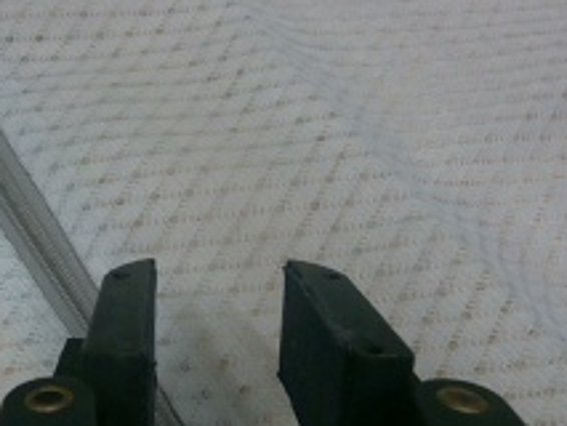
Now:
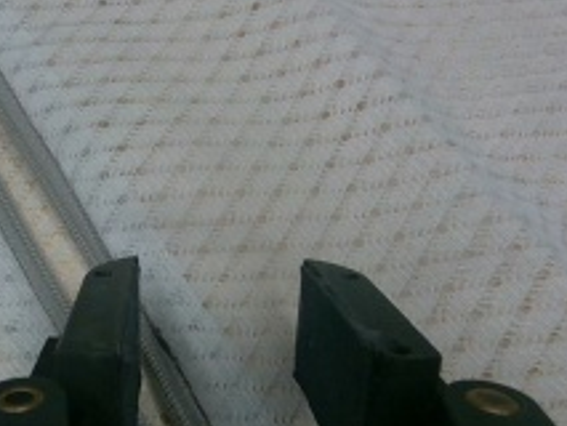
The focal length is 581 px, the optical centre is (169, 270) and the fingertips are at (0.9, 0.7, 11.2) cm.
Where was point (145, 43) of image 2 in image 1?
[123, 88]
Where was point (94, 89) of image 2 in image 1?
[77, 130]
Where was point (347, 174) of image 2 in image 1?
[308, 197]
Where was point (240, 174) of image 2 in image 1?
[210, 198]
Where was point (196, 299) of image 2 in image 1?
[169, 315]
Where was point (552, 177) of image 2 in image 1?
[490, 199]
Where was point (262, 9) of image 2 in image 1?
[228, 60]
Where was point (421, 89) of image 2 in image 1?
[374, 123]
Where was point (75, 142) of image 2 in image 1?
[60, 179]
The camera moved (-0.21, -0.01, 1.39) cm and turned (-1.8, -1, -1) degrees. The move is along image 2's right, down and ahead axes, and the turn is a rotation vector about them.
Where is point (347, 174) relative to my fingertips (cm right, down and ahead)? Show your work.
In image 1: (308, 197)
Lens distortion: small
Without the rotation = (308, 197) rotated by (1.8, 1, 1) degrees = (321, 181)
Shift in x = 321 - 347 = -26 px
Pixels from centre = 321 - 169 = 152 px
Depth = (focal length * move right - pixels from centre * move ahead) / shift = (581 * (-0.21) - 152 * 1.39) / (-26) = (-122.01 - 211.28) / (-26) = -333.29 / (-26) = 12.8 cm
Right of the camera = (x - centre x) * depth / focal length = (347 - 169) * 12.8 / 581 = 3.9 cm
Down from the camera = (y - centre y) * depth / focal length = (174 - 270) * 12.8 / 581 = -2.1 cm
Offset = (right, down, depth) - fingertips = (3.9, -2.1, 12.8) - (0.9, 0.7, 11.2) = (3.0, -2.8, 1.6) cm
Between the fingers? no
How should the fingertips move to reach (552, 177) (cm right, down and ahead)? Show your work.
In image 1: (490, 199)
Lens distortion: small
Without the rotation = (490, 199) rotated by (1.8, 1, 1) degrees = (506, 185)
Shift in x = 506 - 552 = -46 px
Pixels from centre = 506 - 169 = 337 px
Depth = (focal length * move right - pixels from centre * move ahead) / shift = (581 * (-0.21) - 337 * 1.39) / (-46) = (-122.01 - 468.43) / (-46) = -590.44 / (-46) = 12.8 cm
Right of the camera = (x - centre x) * depth / focal length = (552 - 169) * 12.8 / 581 = 8.4 cm
Down from the camera = (y - centre y) * depth / focal length = (177 - 270) * 12.8 / 581 = -2.0 cm
Offset = (right, down, depth) - fingertips = (8.4, -2.0, 12.8) - (0.9, 0.7, 11.2) = (7.5, -2.7, 1.6) cm
Between the fingers? no
